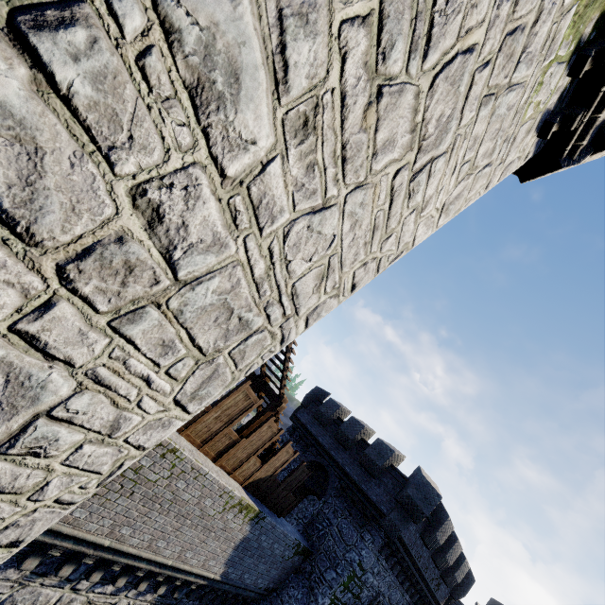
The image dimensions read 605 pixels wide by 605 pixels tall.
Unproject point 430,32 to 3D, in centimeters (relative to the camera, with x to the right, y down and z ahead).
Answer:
(114, -239, 268)

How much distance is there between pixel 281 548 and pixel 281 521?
1.14 metres

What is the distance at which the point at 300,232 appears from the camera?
3.15 m

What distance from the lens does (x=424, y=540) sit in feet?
50.9

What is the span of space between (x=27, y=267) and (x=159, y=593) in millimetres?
12678

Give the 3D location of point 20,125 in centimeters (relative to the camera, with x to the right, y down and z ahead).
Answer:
(-134, -84, 143)

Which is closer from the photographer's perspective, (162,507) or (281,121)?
(281,121)

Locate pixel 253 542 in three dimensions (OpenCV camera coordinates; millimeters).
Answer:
(-1819, 8955, 11305)

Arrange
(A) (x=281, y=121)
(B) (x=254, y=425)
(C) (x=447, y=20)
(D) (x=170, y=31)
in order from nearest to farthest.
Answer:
(D) (x=170, y=31) < (A) (x=281, y=121) < (C) (x=447, y=20) < (B) (x=254, y=425)

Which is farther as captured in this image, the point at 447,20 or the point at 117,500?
the point at 117,500

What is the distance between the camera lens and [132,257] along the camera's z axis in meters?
2.16

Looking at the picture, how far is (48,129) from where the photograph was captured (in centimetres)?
150

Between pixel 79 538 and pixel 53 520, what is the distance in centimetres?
463

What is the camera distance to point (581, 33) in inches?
179

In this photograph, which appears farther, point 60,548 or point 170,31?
point 60,548

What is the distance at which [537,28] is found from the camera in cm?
372

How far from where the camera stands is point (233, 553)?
1076 cm

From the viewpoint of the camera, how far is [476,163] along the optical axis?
4.89 meters

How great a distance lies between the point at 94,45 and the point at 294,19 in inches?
47.3

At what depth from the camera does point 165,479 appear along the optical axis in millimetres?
7383

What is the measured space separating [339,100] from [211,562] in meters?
13.4

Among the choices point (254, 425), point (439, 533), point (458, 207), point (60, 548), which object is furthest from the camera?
point (439, 533)

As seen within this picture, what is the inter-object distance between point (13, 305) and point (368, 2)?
3132 millimetres
